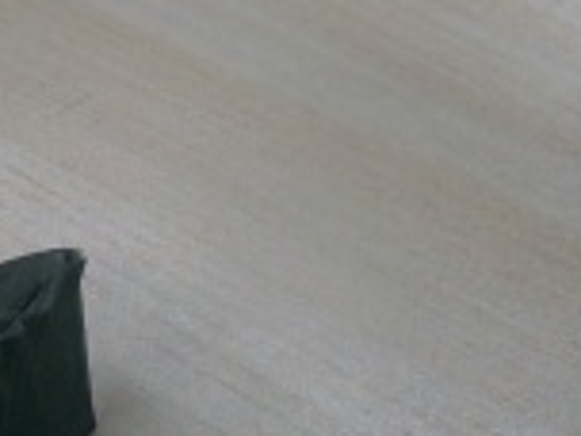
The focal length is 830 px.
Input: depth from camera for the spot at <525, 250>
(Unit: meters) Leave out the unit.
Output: 0.115
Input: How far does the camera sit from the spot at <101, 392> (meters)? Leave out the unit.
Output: 0.107
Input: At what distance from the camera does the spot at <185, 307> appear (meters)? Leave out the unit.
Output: 0.113
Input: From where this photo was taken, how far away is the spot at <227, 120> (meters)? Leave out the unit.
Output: 0.128
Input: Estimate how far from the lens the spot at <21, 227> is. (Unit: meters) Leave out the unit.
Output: 0.120
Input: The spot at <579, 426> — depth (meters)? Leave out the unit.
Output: 0.102
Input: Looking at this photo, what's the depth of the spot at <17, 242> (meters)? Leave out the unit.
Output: 0.119
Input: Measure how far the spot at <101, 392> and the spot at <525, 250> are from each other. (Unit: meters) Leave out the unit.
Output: 0.060
